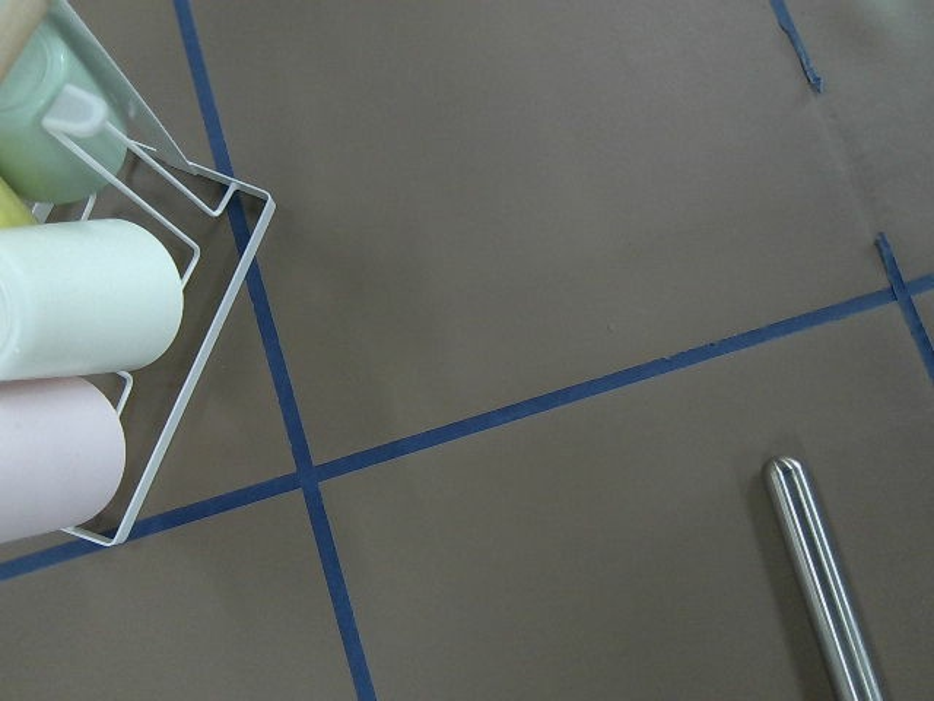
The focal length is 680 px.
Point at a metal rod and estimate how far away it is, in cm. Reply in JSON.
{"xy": [822, 583], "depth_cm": 39.8}
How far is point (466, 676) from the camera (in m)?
0.39
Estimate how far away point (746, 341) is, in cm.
43.5
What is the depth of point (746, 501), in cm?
41.7
